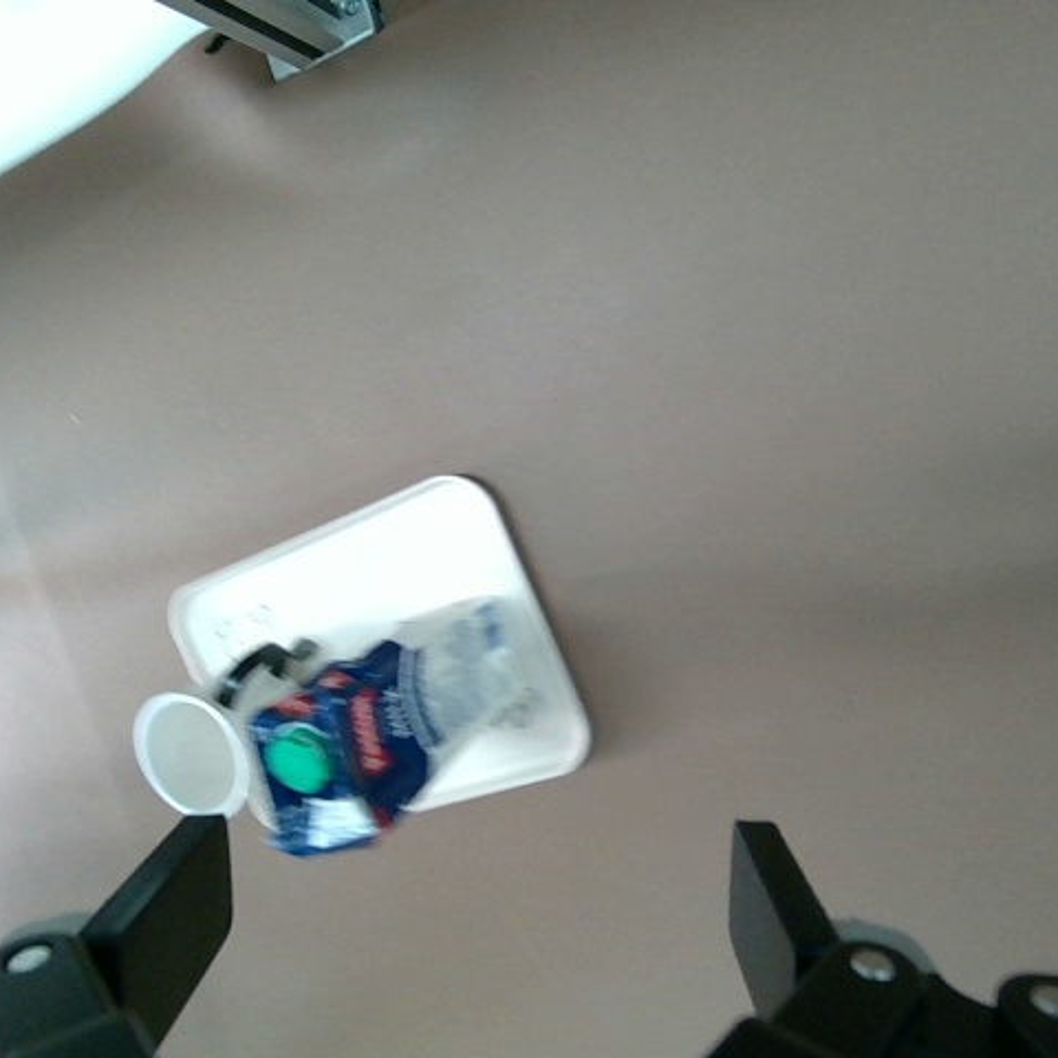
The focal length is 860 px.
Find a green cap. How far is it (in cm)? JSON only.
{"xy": [298, 759], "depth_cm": 41.5}
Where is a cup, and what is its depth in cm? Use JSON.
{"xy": [190, 732], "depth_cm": 64.1}
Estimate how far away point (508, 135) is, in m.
0.515
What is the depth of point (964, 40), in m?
0.424
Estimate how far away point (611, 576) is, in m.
0.552
